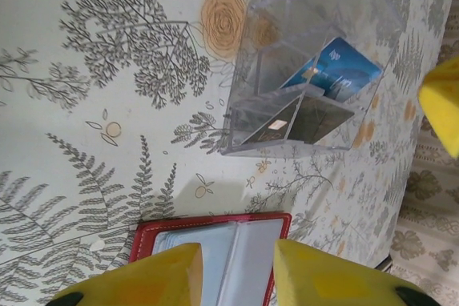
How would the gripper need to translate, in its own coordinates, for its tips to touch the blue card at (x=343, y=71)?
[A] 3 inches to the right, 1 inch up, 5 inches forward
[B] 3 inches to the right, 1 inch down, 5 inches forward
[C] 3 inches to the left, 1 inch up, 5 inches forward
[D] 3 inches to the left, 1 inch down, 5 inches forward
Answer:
[A] 3 inches to the right, 1 inch up, 5 inches forward
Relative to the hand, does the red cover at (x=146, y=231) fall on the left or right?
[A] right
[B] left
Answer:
[B] left
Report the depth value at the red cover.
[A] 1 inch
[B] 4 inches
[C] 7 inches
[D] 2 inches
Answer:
[C] 7 inches
